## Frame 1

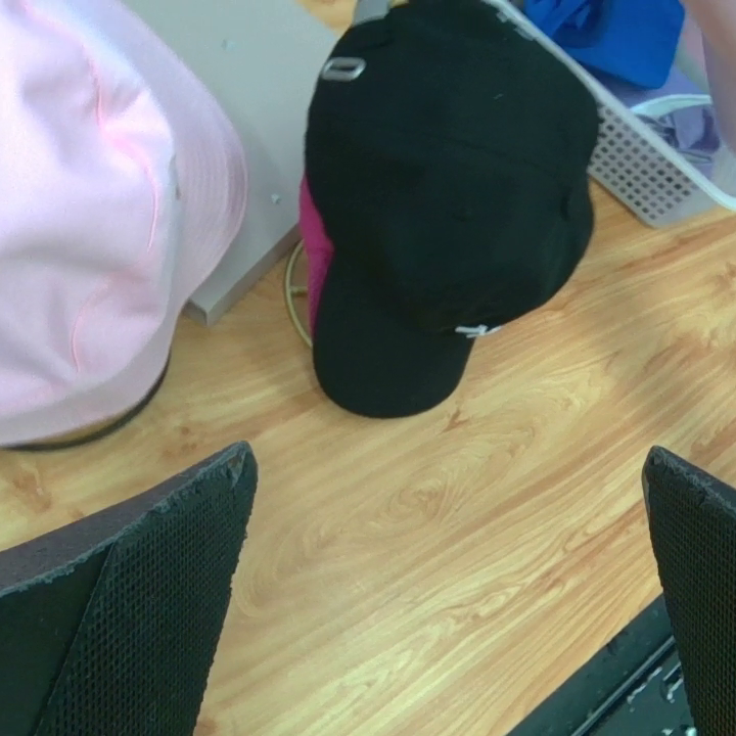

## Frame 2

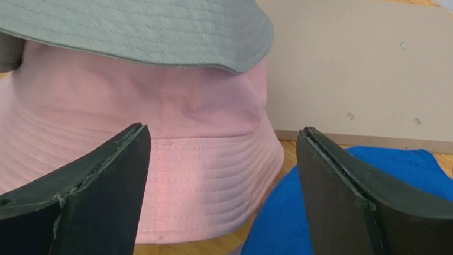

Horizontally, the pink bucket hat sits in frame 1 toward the left.
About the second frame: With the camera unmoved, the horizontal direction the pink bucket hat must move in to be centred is right.
